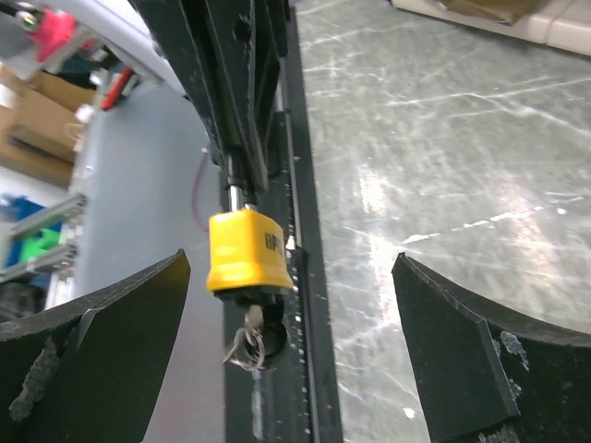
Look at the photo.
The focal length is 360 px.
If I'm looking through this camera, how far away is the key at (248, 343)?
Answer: 0.165 m.
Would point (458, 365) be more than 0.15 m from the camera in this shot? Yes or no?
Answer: No.
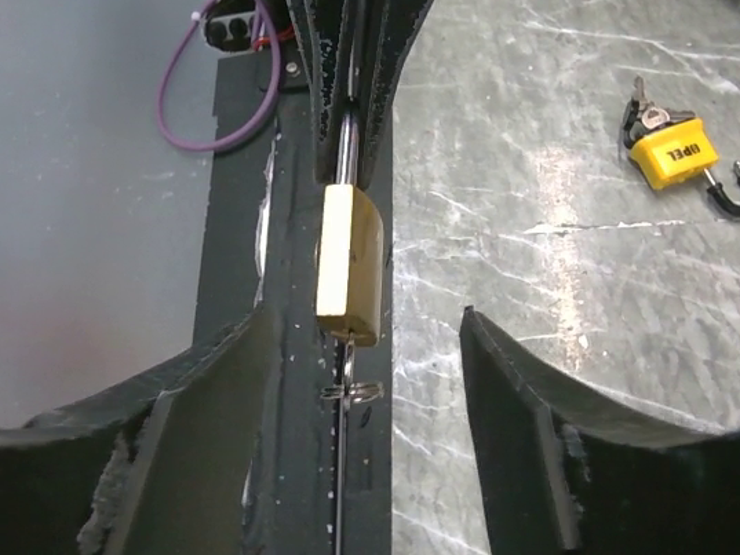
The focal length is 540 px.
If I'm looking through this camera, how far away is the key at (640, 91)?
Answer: 0.418 m.
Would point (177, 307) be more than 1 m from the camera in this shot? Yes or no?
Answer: No.
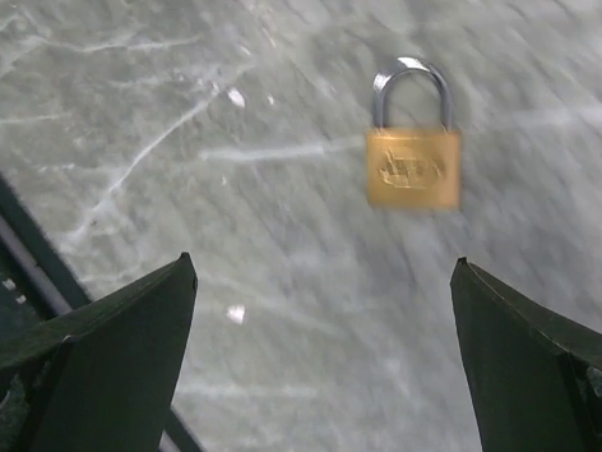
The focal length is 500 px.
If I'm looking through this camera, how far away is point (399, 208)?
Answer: 0.212 m.
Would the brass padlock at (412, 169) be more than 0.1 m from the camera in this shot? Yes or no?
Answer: Yes.
